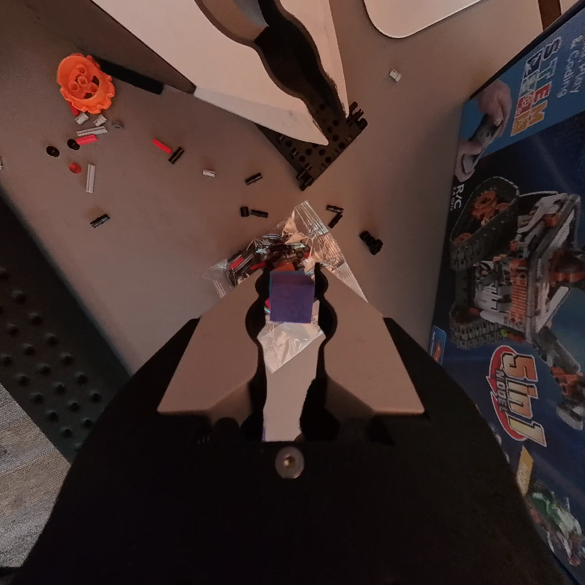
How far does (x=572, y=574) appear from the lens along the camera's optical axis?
134mm

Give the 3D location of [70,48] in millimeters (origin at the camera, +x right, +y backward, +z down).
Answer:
(-178, -197, -195)

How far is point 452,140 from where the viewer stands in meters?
0.24

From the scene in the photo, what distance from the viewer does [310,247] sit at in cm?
23.5

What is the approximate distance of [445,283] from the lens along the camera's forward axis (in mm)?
251

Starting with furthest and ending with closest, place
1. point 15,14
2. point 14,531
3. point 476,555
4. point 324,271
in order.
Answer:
point 14,531, point 15,14, point 324,271, point 476,555

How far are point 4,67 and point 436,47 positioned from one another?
1.191ft

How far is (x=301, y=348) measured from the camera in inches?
10.28

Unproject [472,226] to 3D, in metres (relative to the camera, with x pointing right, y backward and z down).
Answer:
(0.158, -0.215, -0.058)

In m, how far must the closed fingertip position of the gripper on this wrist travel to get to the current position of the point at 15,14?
0.29

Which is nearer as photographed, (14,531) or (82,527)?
(82,527)

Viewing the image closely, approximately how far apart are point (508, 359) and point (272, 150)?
254mm

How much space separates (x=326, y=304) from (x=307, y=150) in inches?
6.49

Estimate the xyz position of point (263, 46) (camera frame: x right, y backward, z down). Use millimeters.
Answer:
(-23, -192, -192)

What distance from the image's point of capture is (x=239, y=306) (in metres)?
0.10

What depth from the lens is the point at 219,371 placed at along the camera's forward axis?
0.238ft

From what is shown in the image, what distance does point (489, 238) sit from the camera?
0.643ft

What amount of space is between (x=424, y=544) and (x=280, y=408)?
0.26 m

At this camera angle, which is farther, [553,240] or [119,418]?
[553,240]

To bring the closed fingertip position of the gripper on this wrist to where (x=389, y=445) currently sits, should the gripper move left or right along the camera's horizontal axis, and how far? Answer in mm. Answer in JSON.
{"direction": "right", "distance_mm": 22}

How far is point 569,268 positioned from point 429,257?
0.12 meters

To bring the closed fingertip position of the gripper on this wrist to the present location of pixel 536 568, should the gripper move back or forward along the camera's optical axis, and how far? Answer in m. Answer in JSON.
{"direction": "back", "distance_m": 0.112}

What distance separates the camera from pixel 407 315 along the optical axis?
0.27 meters

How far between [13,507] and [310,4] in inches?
73.64

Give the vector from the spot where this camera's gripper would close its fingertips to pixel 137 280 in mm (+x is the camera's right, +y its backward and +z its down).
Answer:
(-150, -85, 3)

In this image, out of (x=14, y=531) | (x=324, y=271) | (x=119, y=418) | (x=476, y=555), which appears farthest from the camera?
(x=14, y=531)

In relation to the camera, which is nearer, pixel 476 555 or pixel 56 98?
pixel 476 555
